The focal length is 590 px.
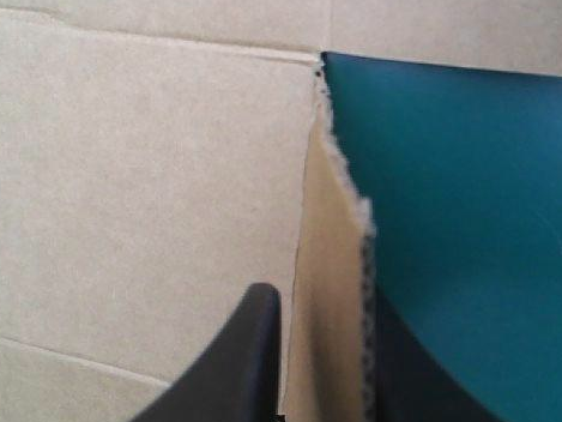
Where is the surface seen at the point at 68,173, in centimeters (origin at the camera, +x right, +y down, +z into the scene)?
(-6.4, -1.2, 18.2)

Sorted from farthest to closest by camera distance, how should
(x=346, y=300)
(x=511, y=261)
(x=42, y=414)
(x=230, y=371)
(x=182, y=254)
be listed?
(x=42, y=414) > (x=182, y=254) > (x=511, y=261) > (x=346, y=300) > (x=230, y=371)

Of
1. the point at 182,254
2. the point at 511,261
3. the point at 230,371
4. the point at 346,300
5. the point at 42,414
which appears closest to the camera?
the point at 230,371

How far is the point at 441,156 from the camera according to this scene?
141mm

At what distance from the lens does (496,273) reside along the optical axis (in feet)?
0.478

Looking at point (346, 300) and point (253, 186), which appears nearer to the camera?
point (346, 300)

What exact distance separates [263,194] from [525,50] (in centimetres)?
7.5

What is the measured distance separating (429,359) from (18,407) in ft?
0.585

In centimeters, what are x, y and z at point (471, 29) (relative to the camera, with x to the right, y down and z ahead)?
(4.3, -4.1, 13.0)

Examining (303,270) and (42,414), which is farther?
(42,414)

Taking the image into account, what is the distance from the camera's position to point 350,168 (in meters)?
0.149

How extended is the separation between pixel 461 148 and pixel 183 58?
7.6 centimetres

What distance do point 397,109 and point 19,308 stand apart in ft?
0.470

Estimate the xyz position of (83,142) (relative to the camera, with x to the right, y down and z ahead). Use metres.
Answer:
(-0.058, -0.020, 0.177)

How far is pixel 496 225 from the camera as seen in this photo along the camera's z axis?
0.465 feet

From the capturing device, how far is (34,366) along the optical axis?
211mm

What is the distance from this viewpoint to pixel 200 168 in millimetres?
166

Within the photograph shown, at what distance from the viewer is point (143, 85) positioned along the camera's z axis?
164mm

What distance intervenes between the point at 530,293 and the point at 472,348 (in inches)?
0.84

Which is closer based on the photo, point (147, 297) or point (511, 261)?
point (511, 261)

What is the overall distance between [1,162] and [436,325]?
0.140 m

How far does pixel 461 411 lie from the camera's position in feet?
0.253

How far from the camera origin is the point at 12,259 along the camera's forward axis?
0.200 m
